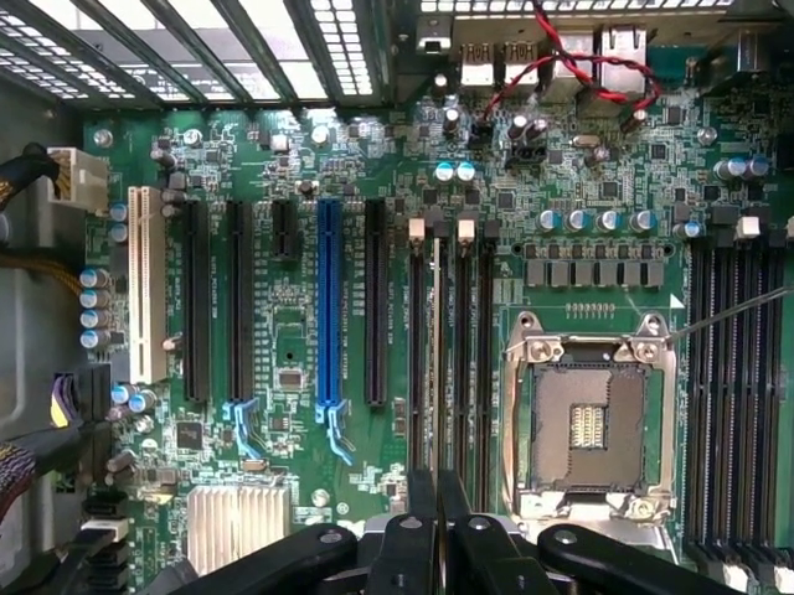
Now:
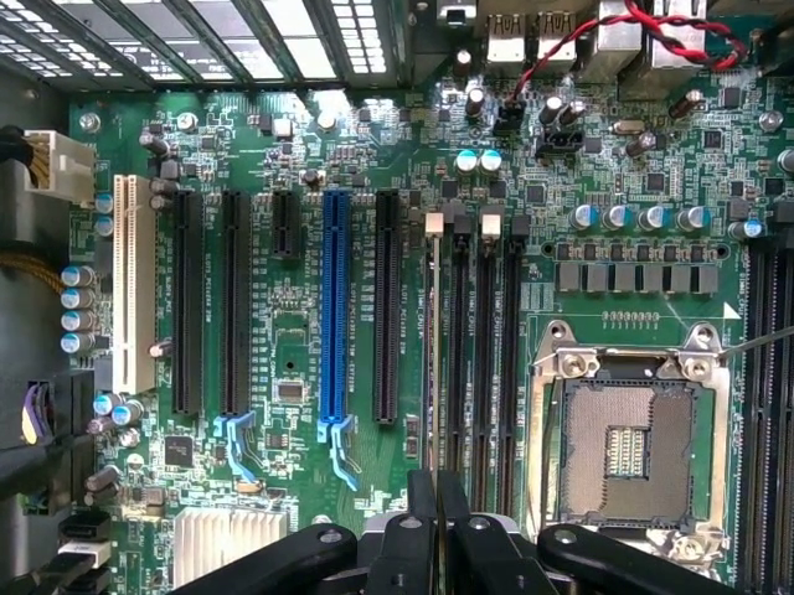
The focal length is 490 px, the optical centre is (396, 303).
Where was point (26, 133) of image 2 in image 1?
[49, 150]
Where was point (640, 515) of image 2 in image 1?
[600, 481]
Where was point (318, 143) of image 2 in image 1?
[312, 156]
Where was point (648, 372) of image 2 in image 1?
[605, 356]
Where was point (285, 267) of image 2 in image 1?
[285, 267]
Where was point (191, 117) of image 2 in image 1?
[196, 133]
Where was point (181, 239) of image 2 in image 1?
[190, 244]
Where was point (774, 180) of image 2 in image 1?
[711, 187]
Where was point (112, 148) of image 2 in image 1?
[124, 161]
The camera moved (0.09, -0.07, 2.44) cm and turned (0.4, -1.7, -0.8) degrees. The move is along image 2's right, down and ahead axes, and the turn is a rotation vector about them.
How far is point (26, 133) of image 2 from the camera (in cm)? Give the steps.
In image 1: (49, 150)
Lens distortion: small
With the camera's turn undone = (49, 150) rotated by (-0.4, 1.7, 0.8) degrees = (73, 152)
Shift in x = 73 - 26 = 47 px
Pixels from centre = 73 - 396 = -323 px
Depth = (focal length × move right - pixels from centre × move ahead) / shift = (490 × 0.09 - (-323) × 2.44) / 47 = (44.1 - (-788.12)) / 47 = 832.22 / 47 = 17.7 cm
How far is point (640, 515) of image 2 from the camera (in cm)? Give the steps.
In image 1: (600, 481)
Lens distortion: small
With the camera's turn undone = (600, 481) rotated by (-0.4, 1.7, 0.8) degrees = (615, 490)
Shift in x = 615 - 640 = -25 px
Pixels from centre = 615 - 396 = 219 px
Depth = (focal length × move right - pixels from centre × move ahead) / shift = (490 × 0.09 - 219 × 2.44) / (-25) = (44.1 - 534.36) / (-25) = -490.26 / (-25) = 19.6 cm
